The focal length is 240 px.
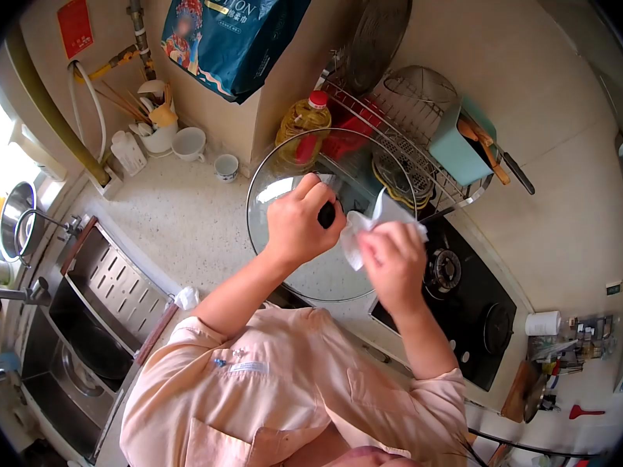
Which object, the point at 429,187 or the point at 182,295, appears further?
the point at 429,187

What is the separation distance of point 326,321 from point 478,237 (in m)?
0.816

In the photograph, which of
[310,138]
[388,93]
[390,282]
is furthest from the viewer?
[388,93]

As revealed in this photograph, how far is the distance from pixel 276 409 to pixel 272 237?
0.196 m

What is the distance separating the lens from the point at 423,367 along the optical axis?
296mm

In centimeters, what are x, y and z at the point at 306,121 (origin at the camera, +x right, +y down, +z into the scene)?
(-1.1, -21.9, 43.2)

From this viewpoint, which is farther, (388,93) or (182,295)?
(388,93)

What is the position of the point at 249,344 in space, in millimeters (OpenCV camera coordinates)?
(-77, 138, 269)

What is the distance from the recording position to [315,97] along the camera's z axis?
388mm

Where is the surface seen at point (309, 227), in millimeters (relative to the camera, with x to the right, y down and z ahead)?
(-2, -7, 259)

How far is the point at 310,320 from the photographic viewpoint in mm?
405

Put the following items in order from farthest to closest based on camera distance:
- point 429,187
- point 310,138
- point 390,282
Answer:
point 429,187, point 310,138, point 390,282

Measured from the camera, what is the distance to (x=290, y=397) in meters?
0.197

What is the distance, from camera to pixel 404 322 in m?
0.282

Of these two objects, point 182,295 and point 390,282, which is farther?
point 182,295

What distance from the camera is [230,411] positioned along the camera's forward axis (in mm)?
160

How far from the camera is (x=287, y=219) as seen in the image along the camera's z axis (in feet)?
0.855

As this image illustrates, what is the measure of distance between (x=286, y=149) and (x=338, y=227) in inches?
12.05

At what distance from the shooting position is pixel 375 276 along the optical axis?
27.6cm

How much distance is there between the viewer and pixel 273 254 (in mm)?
293

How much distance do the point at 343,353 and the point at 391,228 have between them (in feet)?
0.623

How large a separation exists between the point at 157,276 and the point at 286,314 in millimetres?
324

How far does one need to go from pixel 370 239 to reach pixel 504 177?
1.018 ft
